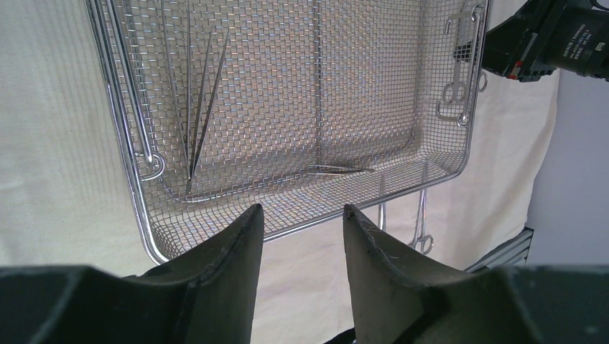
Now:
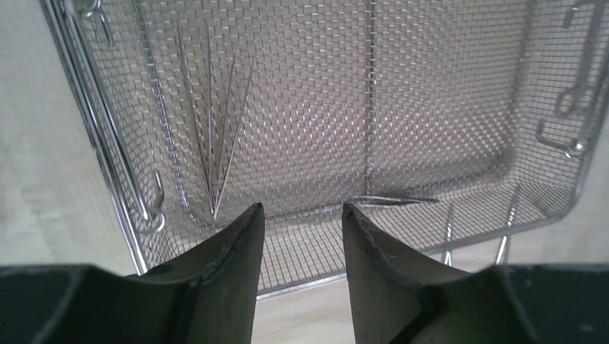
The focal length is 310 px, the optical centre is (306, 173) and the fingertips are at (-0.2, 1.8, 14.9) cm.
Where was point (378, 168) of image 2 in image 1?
[326, 141]
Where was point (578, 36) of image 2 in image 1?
[452, 41]
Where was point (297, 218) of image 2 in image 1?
[263, 187]
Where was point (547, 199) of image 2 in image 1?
[448, 162]
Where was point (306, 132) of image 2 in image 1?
[269, 106]
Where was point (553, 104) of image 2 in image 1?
[441, 94]
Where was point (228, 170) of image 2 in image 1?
[203, 140]
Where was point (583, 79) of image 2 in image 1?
[457, 78]
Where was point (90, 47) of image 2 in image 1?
out of view
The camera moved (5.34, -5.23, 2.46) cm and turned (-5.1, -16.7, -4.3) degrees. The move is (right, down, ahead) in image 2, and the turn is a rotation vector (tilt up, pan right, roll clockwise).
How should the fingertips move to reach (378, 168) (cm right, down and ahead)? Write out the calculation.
Match in image 1: (326, 141)
Lens distortion: small
Corrected for the turn = (326, 141) rotated by (5.1, 16.7, 4.3) degrees = (426, 115)
Disparity in y = 115 - 168 = -53 px
Pixels from centre = 115 - 173 = -58 px
Depth = (focal length * move down - pixels from centre * move ahead) / disparity = (310 * (-5.23) - (-58) * 2.46) / (-53) = (-1621.3 - (-142.68)) / (-53) = -1478.62 / (-53) = 27.9 cm
Right of the camera = (x - centre x) * depth / focal length = (378 - 306) * 27.9 / 310 = 6.5 cm
Down from the camera = (y - centre y) * depth / focal length = (168 - 173) * 27.9 / 310 = -0.5 cm
Offset = (right, down, depth) - fingertips = (6.5, -0.5, 27.9) - (-0.2, 1.8, 14.9) = (6.7, -2.3, 13.0) cm
Between the fingers? no
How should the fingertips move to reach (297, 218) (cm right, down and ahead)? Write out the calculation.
Match in image 1: (263, 187)
Lens distortion: small
Corrected for the turn = (263, 187) rotated by (5.1, 16.7, 4.3) degrees = (354, 159)
Disparity in y = 159 - 218 = -59 px
Pixels from centre = 159 - 173 = -14 px
Depth = (focal length * move down - pixels from centre * move ahead) / disparity = (310 * (-5.23) - (-14) * 2.46) / (-59) = (-1621.3 - (-34.44)) / (-59) = -1586.86 / (-59) = 26.9 cm
Right of the camera = (x - centre x) * depth / focal length = (297 - 306) * 26.9 / 310 = -0.8 cm
Down from the camera = (y - centre y) * depth / focal length = (218 - 173) * 26.9 / 310 = 3.9 cm
Offset = (right, down, depth) - fingertips = (-0.8, 3.9, 26.9) - (-0.2, 1.8, 14.9) = (-0.6, 2.1, 12.0) cm
Between the fingers? no
